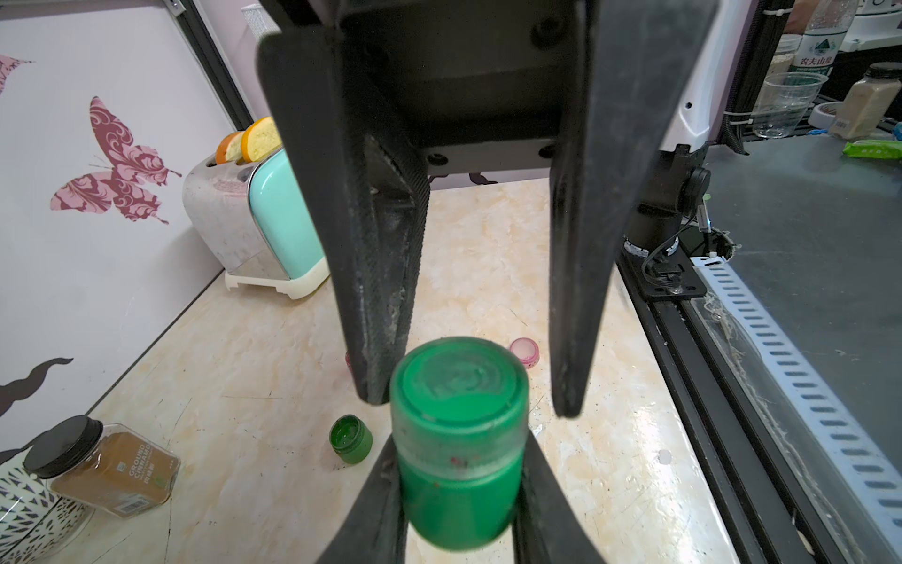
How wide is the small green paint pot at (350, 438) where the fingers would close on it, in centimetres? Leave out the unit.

4.4

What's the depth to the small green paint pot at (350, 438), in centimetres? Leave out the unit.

30.8

